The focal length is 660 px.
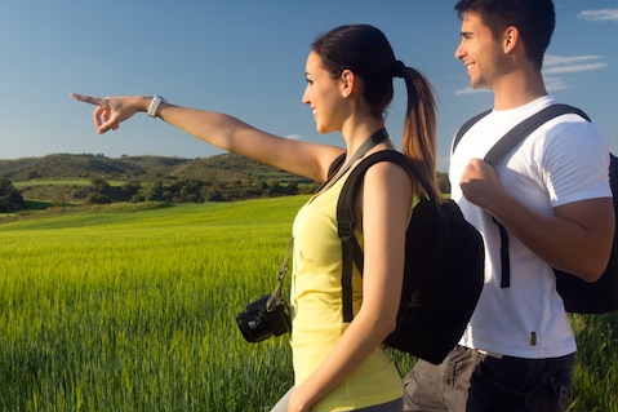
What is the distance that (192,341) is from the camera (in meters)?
4.51

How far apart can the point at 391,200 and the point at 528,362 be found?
2.90 feet

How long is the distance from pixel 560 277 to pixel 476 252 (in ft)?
1.55

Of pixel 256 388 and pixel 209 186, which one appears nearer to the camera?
pixel 256 388

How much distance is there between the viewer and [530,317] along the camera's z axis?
7.06ft

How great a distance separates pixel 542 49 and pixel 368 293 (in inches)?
47.6

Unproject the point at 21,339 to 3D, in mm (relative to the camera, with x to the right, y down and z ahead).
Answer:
(-2185, 1009, 4978)

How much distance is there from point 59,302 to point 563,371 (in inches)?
218

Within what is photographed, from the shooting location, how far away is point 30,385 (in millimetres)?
4195

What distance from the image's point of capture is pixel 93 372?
397cm

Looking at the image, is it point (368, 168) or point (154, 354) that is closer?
point (368, 168)

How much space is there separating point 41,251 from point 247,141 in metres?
12.8

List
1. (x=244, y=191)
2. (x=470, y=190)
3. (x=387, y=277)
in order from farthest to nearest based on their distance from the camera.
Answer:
(x=244, y=191), (x=470, y=190), (x=387, y=277)

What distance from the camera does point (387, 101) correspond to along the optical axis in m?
1.93

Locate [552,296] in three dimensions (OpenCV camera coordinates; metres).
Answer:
(0.81, 0.30, 2.20)

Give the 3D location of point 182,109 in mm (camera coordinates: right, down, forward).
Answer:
(-498, -381, 2591)

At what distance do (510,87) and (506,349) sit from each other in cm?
89

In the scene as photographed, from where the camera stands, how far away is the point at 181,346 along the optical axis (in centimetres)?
437

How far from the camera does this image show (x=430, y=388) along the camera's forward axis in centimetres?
243

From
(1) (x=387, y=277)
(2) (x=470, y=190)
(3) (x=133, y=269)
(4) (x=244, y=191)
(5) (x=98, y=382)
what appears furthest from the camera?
(4) (x=244, y=191)

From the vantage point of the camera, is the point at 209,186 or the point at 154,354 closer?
the point at 154,354

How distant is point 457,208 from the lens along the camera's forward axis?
207 cm

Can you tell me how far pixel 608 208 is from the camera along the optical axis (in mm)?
2079
